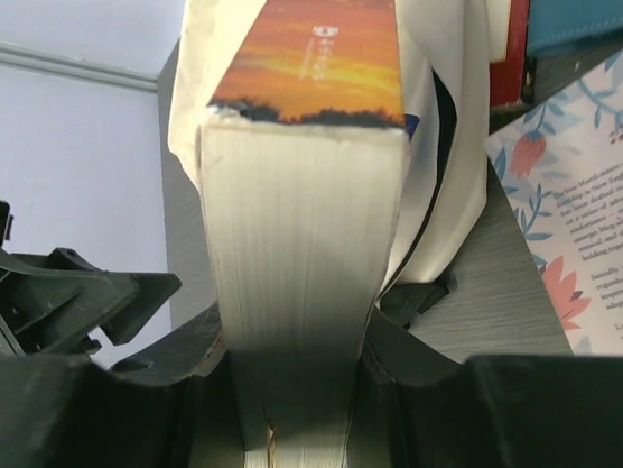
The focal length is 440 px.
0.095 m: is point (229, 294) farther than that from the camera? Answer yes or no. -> no
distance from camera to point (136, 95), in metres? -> roughly 0.910 m
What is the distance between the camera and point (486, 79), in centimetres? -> roughly 25.3 cm
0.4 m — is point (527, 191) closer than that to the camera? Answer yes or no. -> yes
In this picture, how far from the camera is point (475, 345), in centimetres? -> roughly 27.5 cm
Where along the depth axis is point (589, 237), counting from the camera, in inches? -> roughly 7.8 in
